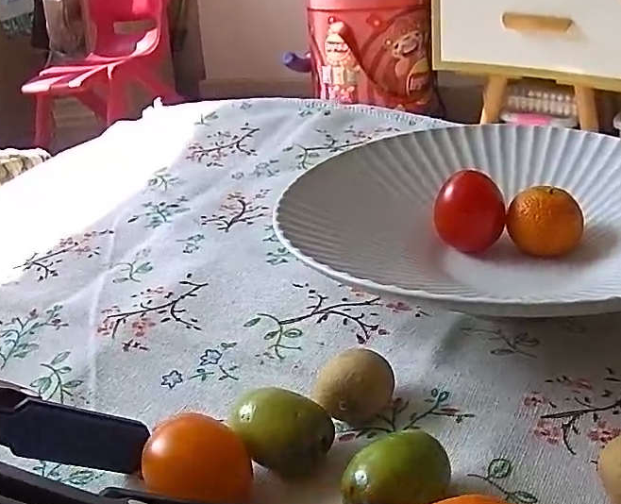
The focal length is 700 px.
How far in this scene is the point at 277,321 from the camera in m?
0.297

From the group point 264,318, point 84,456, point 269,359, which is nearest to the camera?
point 84,456

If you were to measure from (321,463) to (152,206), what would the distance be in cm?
25.5

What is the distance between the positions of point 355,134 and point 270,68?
52.58 inches

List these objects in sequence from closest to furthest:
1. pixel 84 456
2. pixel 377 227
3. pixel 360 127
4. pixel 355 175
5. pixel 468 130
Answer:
pixel 84 456, pixel 377 227, pixel 355 175, pixel 468 130, pixel 360 127

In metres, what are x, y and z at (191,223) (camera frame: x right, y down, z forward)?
(-0.068, -0.018, 0.400)

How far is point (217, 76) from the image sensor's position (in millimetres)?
1868

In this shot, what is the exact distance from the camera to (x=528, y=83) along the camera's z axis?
4.028 feet

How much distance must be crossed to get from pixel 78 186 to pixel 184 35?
150.7 cm

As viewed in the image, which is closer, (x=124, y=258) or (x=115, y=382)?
(x=115, y=382)

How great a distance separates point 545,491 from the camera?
196 millimetres

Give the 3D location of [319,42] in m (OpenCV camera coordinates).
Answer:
(0.002, -0.417, 1.357)

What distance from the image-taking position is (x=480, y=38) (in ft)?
3.908

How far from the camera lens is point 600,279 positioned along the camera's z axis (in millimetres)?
284

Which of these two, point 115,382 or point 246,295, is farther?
point 246,295

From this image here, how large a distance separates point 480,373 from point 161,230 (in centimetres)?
21.8

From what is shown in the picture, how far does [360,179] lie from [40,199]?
0.248m

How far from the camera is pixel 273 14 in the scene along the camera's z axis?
1.698 metres

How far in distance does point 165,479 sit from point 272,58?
1655 mm

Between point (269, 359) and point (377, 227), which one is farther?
point (377, 227)

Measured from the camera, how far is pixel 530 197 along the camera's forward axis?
1.015 ft

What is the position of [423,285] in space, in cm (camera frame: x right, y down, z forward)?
(4.6, 1.4, 28.6)

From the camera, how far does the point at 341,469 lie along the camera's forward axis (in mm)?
215
